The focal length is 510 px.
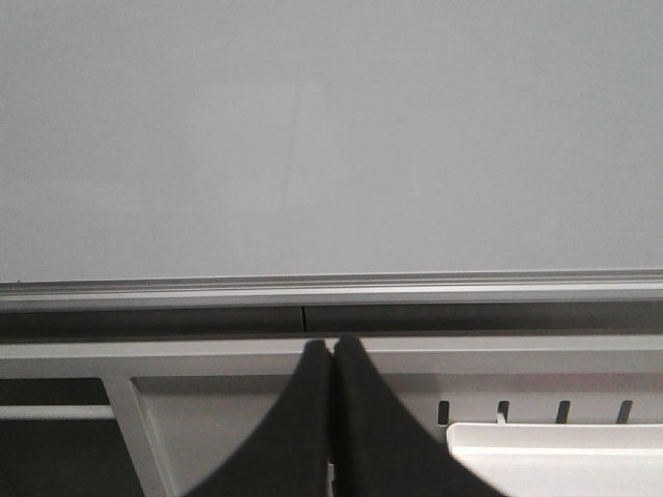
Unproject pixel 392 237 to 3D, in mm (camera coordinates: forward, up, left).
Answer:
(288, 0, -32)

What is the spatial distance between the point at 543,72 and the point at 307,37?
0.376 ft

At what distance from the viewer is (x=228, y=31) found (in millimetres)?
242

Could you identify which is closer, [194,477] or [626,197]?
[626,197]

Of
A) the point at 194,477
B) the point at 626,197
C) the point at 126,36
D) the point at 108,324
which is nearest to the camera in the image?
the point at 126,36

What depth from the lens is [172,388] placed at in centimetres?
35.5

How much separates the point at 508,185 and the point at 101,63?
0.216 meters

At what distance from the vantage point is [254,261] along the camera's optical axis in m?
0.298

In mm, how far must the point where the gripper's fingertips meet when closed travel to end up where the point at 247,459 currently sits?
50

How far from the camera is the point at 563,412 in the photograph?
355 millimetres

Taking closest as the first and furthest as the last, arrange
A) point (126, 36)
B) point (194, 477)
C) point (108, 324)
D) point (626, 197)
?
point (126, 36), point (626, 197), point (108, 324), point (194, 477)

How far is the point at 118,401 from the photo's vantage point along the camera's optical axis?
35.4 cm

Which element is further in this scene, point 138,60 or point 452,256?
point 452,256

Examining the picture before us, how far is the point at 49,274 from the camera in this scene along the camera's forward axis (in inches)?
12.18

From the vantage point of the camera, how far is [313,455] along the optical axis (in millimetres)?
69

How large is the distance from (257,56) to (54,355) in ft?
0.784

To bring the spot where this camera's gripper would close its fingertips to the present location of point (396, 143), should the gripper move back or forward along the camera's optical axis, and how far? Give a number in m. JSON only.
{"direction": "forward", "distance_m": 0.146}

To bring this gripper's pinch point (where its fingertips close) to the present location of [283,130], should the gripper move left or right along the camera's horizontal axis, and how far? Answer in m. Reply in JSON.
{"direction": "left", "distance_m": 0.028}

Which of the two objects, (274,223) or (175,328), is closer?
(274,223)

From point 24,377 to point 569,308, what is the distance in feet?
1.182

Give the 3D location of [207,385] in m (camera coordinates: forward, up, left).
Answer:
(0.353, -0.103, 0.089)

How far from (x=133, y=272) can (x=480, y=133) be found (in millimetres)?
214

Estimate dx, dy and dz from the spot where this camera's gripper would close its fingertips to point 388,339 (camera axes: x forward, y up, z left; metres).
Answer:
(0.209, -0.033, -0.034)

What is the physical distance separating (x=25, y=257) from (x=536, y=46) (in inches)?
11.94

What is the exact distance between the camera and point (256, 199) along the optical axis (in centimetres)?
28.1

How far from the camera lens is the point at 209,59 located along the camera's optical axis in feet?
0.814

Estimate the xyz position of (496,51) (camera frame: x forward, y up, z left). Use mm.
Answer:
(242, 88, -76)
